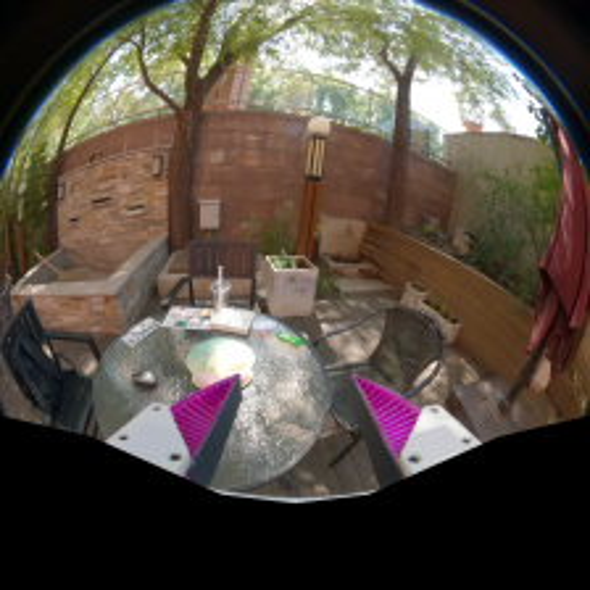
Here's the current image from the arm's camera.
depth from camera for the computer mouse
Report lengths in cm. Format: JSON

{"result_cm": 52.8}

